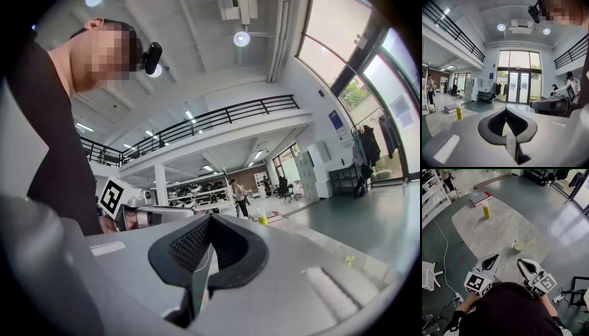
Looking through the camera, point [198, 180] is about 281 centimeters away.
Point [180, 196] is at a depth of 288 centimeters.
From the viewpoint of this photo, point [141, 87] is 350 centimeters away.
The camera is separated from point [252, 91] by 316 centimeters.
The estimated depth of point [225, 102] from the camera is 334 centimeters.
